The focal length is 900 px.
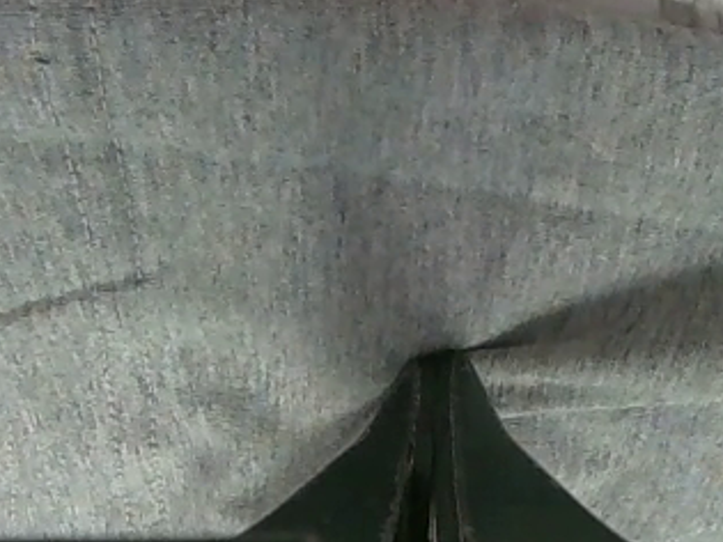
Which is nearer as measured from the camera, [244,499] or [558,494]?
[558,494]

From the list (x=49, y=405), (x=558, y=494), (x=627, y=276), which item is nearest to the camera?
(x=558, y=494)

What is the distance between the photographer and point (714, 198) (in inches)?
4.93

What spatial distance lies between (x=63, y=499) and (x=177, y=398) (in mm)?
36

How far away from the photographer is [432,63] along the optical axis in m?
0.115

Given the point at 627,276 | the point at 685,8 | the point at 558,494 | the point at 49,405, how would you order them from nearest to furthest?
the point at 558,494 → the point at 685,8 → the point at 627,276 → the point at 49,405

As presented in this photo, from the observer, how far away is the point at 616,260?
133mm

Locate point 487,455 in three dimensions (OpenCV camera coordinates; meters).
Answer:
(0.013, 0.019, 0.091)

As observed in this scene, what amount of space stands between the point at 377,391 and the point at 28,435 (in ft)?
0.203

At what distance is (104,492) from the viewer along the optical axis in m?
0.170

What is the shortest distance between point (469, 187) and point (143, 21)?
0.160ft

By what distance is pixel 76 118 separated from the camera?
0.122m

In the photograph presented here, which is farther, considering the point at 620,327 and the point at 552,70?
the point at 620,327

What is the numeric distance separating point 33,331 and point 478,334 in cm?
7.0

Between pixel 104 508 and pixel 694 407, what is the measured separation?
108 mm

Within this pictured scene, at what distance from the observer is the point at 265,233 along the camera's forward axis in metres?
0.134

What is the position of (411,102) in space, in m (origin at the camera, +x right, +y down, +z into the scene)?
(0.007, -0.023, 0.119)

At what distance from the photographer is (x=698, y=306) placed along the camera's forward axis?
136mm

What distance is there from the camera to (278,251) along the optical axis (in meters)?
0.135

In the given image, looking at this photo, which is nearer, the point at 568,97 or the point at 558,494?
the point at 558,494

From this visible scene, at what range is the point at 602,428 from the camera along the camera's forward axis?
153 mm

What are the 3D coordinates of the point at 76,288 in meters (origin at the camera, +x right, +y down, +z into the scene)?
(-0.043, 0.002, 0.142)

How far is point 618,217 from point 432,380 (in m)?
0.036
